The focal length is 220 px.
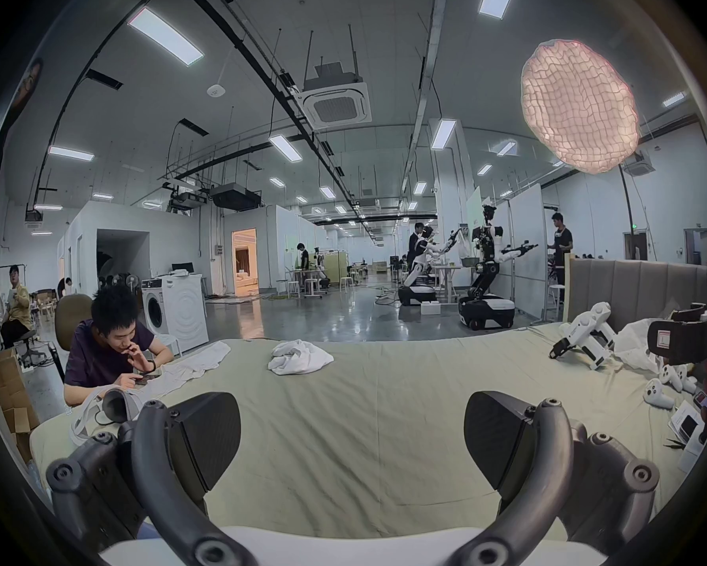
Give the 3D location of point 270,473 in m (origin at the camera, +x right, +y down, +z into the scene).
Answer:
(-0.148, 0.341, 0.286)

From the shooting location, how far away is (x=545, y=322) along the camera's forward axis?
83.32 inches

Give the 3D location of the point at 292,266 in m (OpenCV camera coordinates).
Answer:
(-2.028, -0.558, 7.287)

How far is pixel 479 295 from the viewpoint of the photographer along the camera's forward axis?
251.0cm

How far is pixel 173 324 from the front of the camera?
72.14 inches

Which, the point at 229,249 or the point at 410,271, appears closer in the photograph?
the point at 410,271

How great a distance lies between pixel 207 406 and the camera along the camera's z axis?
0.236 ft

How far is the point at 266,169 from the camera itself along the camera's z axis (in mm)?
6637

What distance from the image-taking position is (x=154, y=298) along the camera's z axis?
5.840 ft

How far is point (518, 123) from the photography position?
13.380 ft

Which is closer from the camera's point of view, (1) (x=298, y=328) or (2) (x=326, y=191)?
(1) (x=298, y=328)

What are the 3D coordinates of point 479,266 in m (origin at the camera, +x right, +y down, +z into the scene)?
(1.579, -0.209, 2.536)

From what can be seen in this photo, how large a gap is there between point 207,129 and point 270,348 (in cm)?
662.8

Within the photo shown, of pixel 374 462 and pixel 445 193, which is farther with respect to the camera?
pixel 445 193

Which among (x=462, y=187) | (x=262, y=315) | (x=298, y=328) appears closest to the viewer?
(x=298, y=328)

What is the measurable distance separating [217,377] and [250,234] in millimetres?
7361

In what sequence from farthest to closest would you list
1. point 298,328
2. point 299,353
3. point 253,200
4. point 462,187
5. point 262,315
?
point 253,200 → point 462,187 → point 262,315 → point 298,328 → point 299,353

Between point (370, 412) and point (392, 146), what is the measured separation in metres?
7.31

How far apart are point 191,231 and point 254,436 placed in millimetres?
7999

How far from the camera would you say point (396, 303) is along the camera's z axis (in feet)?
14.41

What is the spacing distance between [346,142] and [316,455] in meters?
7.43

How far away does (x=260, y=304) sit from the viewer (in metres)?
5.27

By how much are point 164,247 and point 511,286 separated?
27.815 ft
